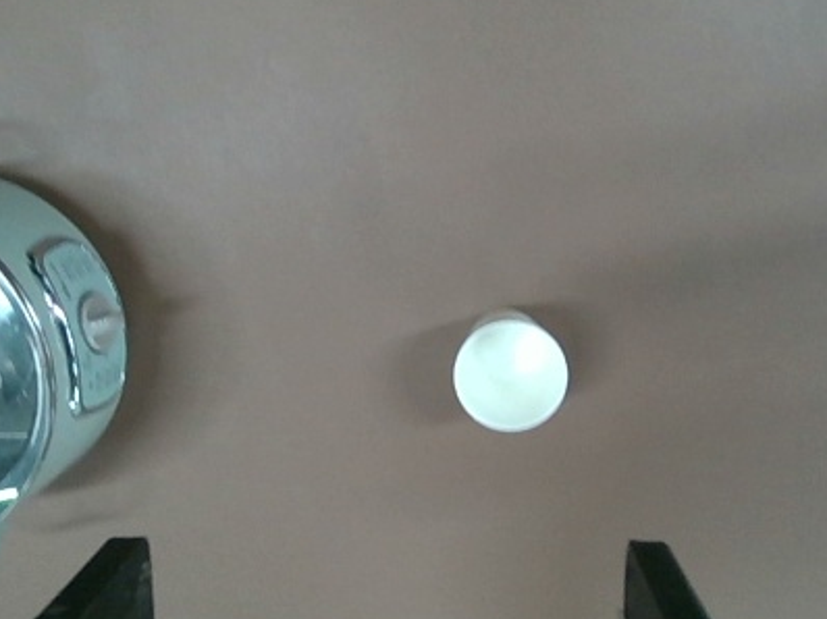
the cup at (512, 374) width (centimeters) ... 7.7
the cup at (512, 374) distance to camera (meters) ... 0.538
